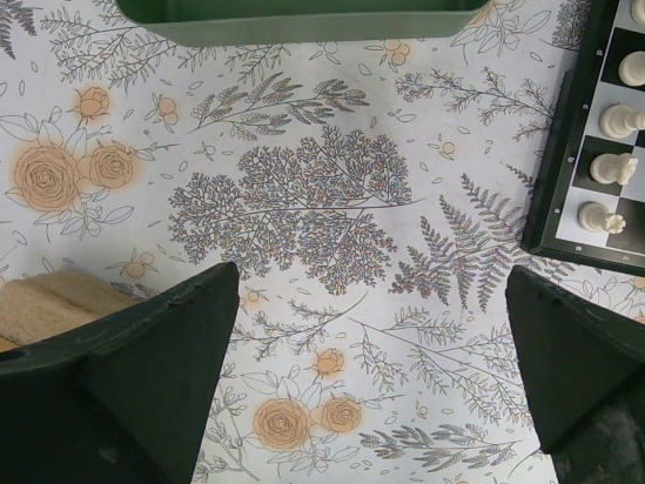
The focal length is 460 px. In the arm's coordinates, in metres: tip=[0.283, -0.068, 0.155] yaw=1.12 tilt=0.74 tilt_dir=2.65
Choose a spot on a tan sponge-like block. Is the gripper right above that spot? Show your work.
Tan sponge-like block: pixel (45, 304)
Where the gripper would land: (364, 216)
Gap right in the image ≈ -0.174 m
Gap up in the image ≈ -0.043 m
Image right, in the arm's axes = (cos(yaw), sin(yaw)) = (cos(1.12), sin(1.12)) = (0.436, 0.900)
Image up, in the arm's axes = (-sin(yaw), cos(yaw)) = (-0.900, 0.436)
Move = gap right * image right + gap up * image up = -0.174 * (0.436, 0.900) + (-0.043) * (-0.900, 0.436) = (-0.037, -0.175) m
Target = tip + move = (0.283, -0.068) + (-0.037, -0.175) = (0.246, -0.243) m
Length of the move = sqrt((-0.037)^2 + (-0.175)^2) = 0.179 m
Lined up (within 0.02 m)? 0.179 >= 0.02, so no
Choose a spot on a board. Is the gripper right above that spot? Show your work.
Board: pixel (562, 181)
Where the gripper would land: (364, 216)
Gap right in the image ≈ 0.119 m
Gap up in the image ≈ 0.024 m
Image right, in the arm's axes = (cos(yaw), sin(yaw)) = (cos(1.12), sin(1.12)) = (0.436, 0.900)
Image up, in the arm's axes = (-sin(yaw), cos(yaw)) = (-0.900, 0.436)
Move = gap right * image right + gap up * image up = 0.119 * (0.436, 0.900) + 0.024 * (-0.900, 0.436) = (0.030, 0.118) m
Target = tip + move = (0.283, -0.068) + (0.030, 0.118) = (0.313, 0.050) m
Length of the move = sqrt(0.030^2 + 0.118^2) = 0.122 m
Lined up (within 0.02 m)? 0.122 >= 0.02, so no
